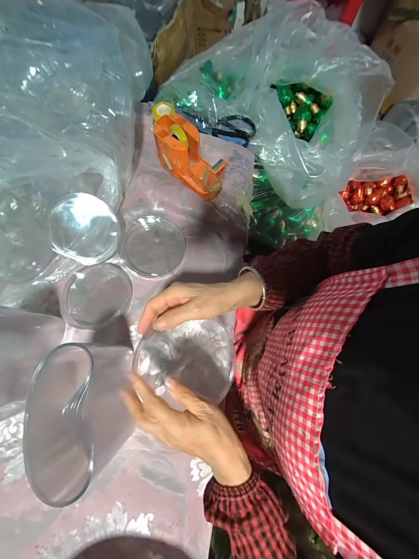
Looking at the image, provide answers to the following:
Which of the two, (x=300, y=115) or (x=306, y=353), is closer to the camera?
(x=306, y=353)

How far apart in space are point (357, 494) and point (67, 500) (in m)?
0.267

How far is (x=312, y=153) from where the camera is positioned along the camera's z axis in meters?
0.561

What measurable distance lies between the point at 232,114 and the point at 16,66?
44.6 cm

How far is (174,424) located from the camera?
0.224 meters

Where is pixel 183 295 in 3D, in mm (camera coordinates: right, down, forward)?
(-31, 20, 261)

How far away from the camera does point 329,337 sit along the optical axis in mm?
216

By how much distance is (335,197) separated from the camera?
83.7 centimetres

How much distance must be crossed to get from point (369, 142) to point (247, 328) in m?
1.011

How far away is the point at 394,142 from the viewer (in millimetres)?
951

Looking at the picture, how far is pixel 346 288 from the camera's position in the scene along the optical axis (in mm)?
235

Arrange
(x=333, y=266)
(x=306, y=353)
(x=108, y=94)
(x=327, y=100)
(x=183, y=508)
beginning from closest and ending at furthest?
(x=306, y=353), (x=333, y=266), (x=183, y=508), (x=108, y=94), (x=327, y=100)

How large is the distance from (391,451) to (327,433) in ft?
0.149

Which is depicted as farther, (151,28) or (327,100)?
(151,28)

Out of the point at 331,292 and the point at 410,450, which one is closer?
the point at 410,450

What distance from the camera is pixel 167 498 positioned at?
1.126 feet

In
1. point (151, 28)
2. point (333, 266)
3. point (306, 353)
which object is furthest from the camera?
point (151, 28)

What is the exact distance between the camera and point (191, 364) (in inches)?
16.53

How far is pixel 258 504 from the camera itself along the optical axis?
0.217 meters

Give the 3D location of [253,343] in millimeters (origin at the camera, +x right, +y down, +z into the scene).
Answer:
(88, 129, 437)

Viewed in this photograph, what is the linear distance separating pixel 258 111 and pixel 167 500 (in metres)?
0.811

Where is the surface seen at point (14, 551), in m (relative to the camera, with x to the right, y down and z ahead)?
(-0.297, 0.415, 0.331)
